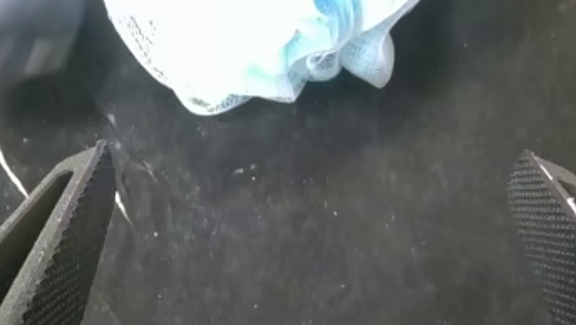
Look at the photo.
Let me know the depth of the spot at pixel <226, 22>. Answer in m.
0.19 meters

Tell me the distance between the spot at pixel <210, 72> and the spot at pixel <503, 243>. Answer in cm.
13 centimeters

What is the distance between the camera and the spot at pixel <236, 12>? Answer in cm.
19 centimeters

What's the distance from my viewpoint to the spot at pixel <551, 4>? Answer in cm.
23 centimeters

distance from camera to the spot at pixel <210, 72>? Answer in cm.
22 centimeters

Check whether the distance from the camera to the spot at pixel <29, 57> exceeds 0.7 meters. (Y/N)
N

